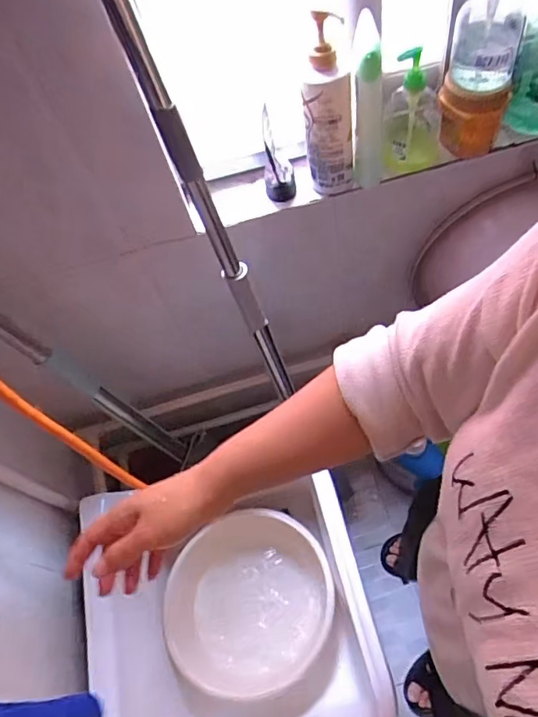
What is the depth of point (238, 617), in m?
0.945
